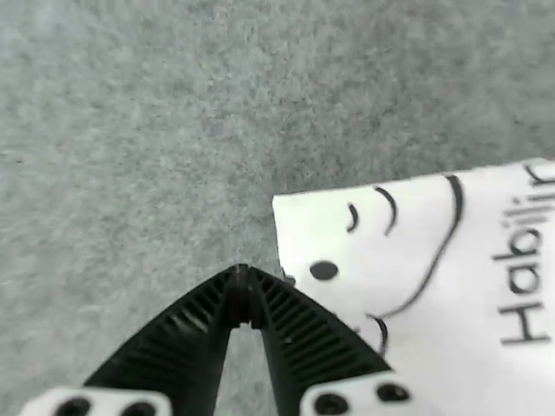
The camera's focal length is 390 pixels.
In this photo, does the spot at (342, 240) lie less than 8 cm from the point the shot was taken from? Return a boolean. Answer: false
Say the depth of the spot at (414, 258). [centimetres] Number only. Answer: 16.6
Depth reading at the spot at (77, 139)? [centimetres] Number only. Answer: 16.6
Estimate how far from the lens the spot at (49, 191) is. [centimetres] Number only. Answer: 16.8
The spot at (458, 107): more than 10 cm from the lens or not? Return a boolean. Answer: true
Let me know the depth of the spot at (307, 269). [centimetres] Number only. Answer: 16.8
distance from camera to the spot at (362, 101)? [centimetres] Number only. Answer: 16.8
